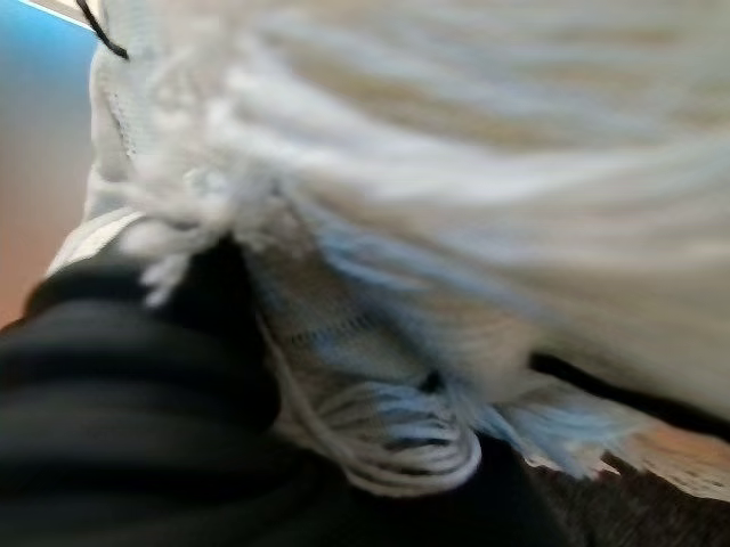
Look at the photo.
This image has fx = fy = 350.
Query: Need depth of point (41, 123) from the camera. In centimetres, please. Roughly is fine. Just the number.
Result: 43
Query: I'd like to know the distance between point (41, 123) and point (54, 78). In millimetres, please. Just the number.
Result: 55
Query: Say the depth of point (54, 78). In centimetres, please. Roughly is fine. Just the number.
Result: 43
